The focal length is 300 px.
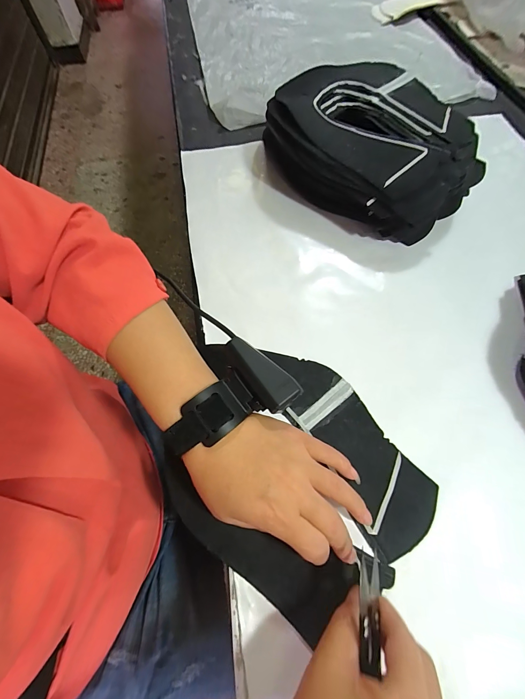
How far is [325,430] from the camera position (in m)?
0.279

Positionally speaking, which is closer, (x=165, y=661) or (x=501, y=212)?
(x=165, y=661)

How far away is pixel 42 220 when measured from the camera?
219 millimetres

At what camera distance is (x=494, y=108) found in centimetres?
50.7

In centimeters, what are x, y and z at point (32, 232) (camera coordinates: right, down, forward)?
(-16.6, -8.4, 21.5)

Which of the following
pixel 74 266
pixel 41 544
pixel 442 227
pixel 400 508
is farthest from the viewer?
pixel 442 227

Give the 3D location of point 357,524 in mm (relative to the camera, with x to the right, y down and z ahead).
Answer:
(79, 146, 249)

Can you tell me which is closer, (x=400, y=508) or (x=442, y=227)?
(x=400, y=508)

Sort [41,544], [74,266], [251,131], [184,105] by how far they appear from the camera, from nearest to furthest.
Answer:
[41,544] < [74,266] < [251,131] < [184,105]

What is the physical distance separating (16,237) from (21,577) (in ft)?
0.706

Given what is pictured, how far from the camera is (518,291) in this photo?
0.340m

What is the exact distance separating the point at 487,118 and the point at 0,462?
0.770 metres

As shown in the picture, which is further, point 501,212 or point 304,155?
point 501,212

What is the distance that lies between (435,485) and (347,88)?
0.486 metres

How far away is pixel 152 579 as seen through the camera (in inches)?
12.99

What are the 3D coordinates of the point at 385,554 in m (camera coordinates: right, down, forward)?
(0.099, 0.165, 0.240)

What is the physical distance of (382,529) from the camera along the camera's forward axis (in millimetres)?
247

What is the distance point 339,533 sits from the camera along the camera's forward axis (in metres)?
0.216

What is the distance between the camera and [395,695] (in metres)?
0.157

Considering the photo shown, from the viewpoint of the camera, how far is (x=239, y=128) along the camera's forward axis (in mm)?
495

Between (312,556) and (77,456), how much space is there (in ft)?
0.603

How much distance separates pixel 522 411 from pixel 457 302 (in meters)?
0.128

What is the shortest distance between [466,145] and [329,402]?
13.46 inches
